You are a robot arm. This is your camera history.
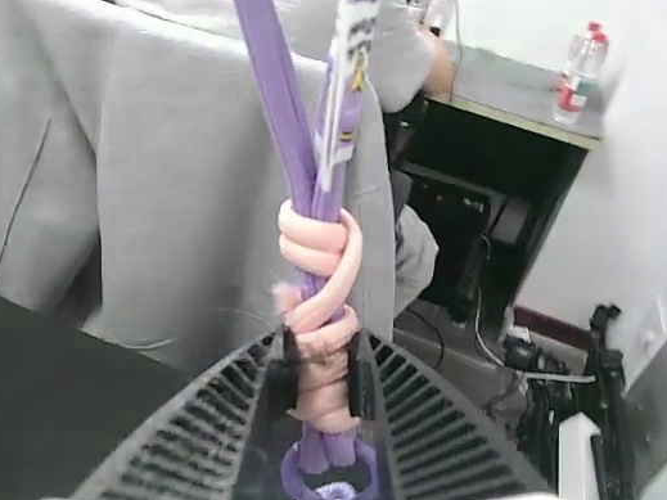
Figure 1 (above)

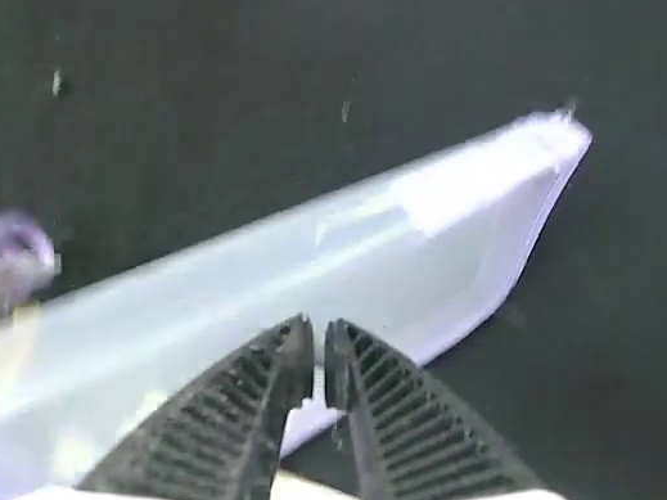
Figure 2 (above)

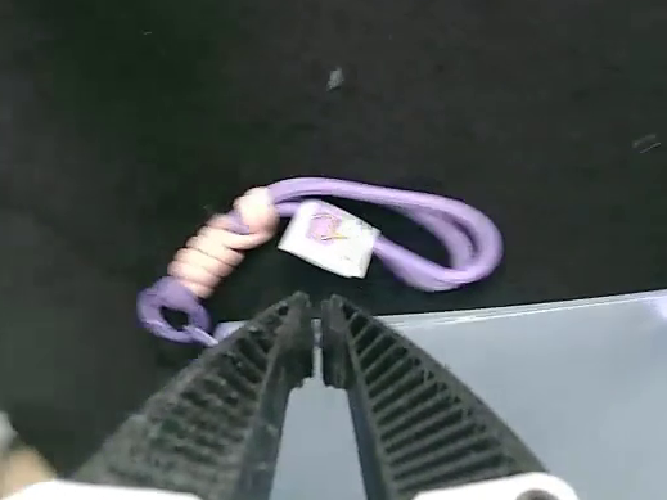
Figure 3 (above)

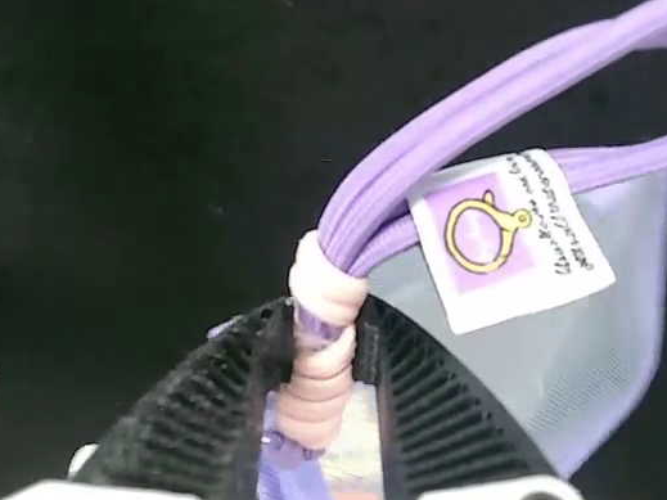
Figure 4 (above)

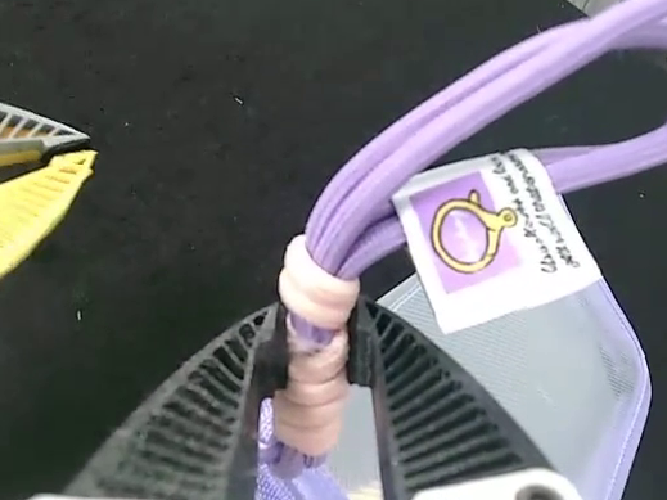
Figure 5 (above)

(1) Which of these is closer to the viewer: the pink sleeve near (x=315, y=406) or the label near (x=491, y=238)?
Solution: label
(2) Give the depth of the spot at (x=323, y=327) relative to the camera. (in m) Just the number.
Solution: 0.12
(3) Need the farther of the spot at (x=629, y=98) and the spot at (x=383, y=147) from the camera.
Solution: spot at (x=629, y=98)
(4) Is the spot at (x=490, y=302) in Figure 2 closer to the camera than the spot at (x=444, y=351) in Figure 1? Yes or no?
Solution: Yes
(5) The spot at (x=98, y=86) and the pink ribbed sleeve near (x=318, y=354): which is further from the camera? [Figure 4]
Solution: spot at (x=98, y=86)
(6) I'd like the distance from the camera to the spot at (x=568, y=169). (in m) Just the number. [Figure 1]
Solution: 1.42
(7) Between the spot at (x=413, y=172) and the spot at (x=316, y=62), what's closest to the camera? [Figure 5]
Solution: spot at (x=413, y=172)
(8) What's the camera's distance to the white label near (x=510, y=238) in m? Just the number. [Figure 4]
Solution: 0.11
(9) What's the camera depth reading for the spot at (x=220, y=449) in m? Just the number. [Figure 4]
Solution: 0.09
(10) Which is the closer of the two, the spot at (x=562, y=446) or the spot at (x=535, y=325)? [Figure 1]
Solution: spot at (x=562, y=446)
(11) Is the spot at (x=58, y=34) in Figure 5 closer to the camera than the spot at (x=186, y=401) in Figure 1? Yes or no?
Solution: No
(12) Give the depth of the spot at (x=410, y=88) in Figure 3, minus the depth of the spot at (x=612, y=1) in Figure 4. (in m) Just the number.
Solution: -0.05
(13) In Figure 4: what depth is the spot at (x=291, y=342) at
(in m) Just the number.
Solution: 0.13
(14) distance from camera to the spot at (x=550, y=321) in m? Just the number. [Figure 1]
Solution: 1.60
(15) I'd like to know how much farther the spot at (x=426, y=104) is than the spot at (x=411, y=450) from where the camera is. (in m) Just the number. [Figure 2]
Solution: 0.20
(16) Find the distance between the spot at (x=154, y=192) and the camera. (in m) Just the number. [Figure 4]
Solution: 0.28
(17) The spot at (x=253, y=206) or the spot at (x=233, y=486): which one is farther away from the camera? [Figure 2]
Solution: spot at (x=253, y=206)
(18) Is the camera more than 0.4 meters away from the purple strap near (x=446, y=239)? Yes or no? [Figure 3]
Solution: No
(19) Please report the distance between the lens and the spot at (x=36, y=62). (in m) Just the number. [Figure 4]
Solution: 0.28
